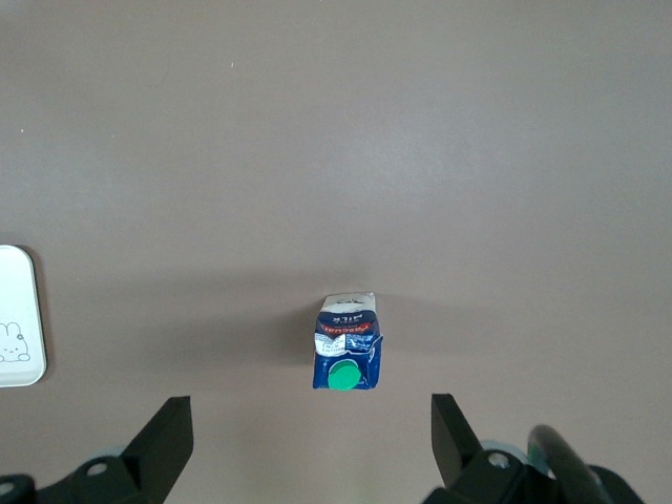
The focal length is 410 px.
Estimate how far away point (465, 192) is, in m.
0.594
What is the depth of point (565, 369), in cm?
62.3
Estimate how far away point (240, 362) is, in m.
0.630
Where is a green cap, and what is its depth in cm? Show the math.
Pixel: (343, 373)
Edge pixels: (329, 375), (360, 375)
Size in pixels = 360 − 329 = 31 px
Physical size ≈ 3.3 cm
Depth = focal length × physical size ÷ size in pixels = 410 × 3.3 ÷ 31 = 43.6 cm
